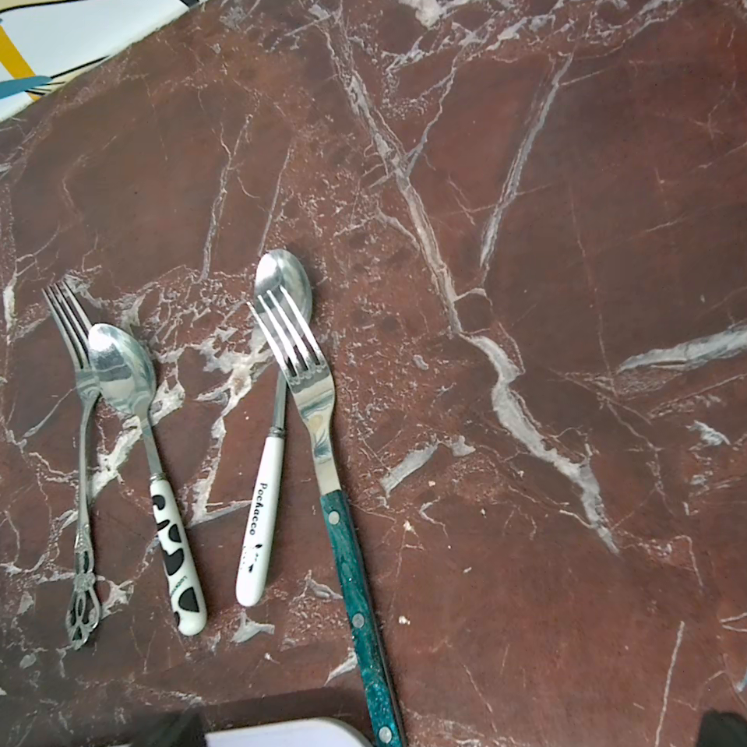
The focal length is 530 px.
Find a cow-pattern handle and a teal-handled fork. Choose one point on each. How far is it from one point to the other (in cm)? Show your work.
Cow-pattern handle: at (185, 592), depth: about 26.9 cm
Teal-handled fork: at (279, 316), depth: about 28.0 cm
Difference across the image: about 14.2 cm
Depth difference = 28.0 - 26.9 = 1.1 cm
Total distance = sqrt(difference across the image^2 + depth difference^2) = sqrt(14.2^2 + 1.1^2) = 14.2 cm
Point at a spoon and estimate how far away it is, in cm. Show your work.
Position in the image: (118, 355)
Edges: (108, 325), (206, 620)
Size in pixels = sqrt((206 - 108)^2 + (620 - 325)^2) = 311 px
Actual size: about 17.1 cm
Depth = focal length * actual size / size in pixels = 530 * 17.1 / 311 = 29.1 cm
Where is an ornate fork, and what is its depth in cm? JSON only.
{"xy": [81, 621], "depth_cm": 30.0}
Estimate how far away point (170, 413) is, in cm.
31.1
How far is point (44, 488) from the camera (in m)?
0.332
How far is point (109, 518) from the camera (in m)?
0.311
